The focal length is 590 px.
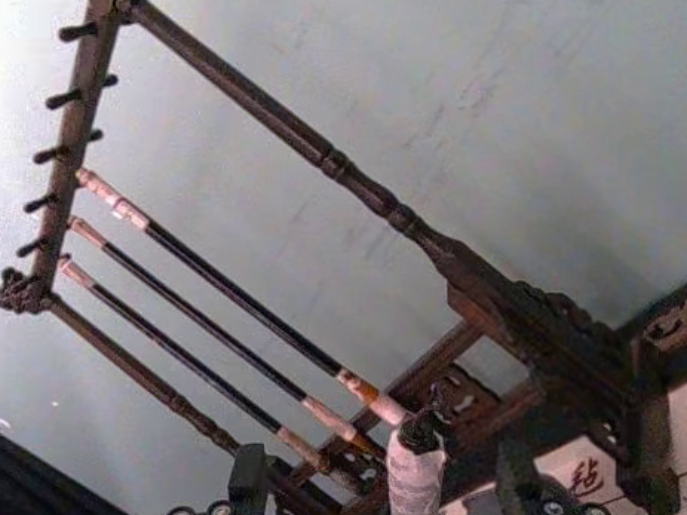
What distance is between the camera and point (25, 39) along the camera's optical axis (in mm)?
464

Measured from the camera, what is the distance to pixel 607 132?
32.3 centimetres

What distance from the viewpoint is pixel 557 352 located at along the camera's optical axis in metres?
0.27

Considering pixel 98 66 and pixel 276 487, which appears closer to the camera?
pixel 98 66

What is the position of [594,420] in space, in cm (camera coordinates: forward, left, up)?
(25.4, -11.2, -7.3)

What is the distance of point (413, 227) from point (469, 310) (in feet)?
0.16

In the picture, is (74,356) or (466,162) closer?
(466,162)

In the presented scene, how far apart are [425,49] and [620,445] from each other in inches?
9.21

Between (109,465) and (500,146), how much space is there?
0.79 meters

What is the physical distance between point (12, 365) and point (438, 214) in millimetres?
688

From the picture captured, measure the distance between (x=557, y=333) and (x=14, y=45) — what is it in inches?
18.23

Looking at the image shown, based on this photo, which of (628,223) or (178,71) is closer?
(628,223)

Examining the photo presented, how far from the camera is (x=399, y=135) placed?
37.7 cm

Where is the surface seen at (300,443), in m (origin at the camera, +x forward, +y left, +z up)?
(0.381, 0.028, -0.122)

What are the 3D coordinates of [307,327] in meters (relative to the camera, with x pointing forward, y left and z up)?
(0.515, 0.031, -0.062)

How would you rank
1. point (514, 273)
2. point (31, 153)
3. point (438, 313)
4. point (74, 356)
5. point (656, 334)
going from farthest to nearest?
1. point (74, 356)
2. point (31, 153)
3. point (438, 313)
4. point (514, 273)
5. point (656, 334)

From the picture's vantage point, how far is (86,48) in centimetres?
29.6

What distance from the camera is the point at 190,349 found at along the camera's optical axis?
0.59 m

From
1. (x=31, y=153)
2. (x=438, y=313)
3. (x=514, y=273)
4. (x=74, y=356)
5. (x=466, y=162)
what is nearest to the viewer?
(x=466, y=162)

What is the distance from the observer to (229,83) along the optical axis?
27.1cm

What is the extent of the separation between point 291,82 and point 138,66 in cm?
12.5

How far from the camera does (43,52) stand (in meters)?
0.47

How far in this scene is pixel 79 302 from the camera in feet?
2.03
